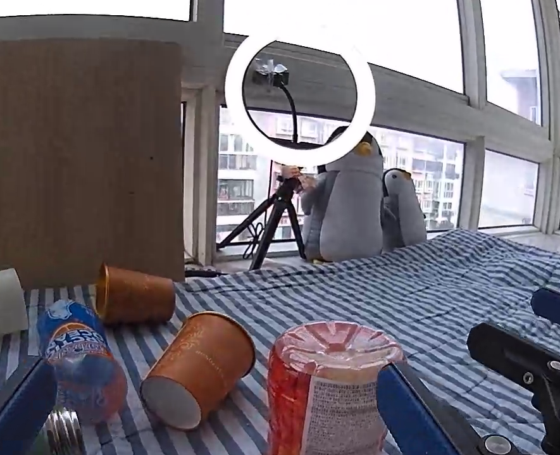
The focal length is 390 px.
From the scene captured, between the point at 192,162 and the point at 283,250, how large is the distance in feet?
0.90

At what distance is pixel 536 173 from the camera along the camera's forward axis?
1.52 m

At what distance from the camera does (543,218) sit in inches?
60.58

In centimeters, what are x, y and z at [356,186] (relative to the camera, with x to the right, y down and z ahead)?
(15.9, -8.3, 79.1)

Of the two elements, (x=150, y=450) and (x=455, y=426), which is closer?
(x=455, y=426)

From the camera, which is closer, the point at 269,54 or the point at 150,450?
the point at 150,450

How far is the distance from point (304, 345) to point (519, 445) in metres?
0.22

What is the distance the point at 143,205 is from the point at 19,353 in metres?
0.32

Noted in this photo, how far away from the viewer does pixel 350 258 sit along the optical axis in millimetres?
786

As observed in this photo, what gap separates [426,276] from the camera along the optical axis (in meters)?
0.71

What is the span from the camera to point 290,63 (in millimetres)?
718

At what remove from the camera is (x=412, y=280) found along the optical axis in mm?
677

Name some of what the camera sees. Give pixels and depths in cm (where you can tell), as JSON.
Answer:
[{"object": "instant-noodle cup", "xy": [326, 421], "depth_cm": 18.8}, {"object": "small plush penguin", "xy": [405, 209], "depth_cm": 89.3}, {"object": "large plush penguin", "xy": [348, 205], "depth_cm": 78.8}, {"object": "wooden board", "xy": [26, 161], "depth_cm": 48.9}, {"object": "darker orange paper cup", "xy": [133, 295], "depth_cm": 40.1}, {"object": "lit ring light", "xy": [301, 98]}]

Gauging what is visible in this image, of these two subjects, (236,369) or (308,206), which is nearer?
(236,369)

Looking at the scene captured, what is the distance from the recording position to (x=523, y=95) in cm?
132.2

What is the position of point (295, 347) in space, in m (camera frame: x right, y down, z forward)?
(0.010, 0.069, 0.219)

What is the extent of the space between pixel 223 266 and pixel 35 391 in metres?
0.66

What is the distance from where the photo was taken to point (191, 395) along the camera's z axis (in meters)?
0.25
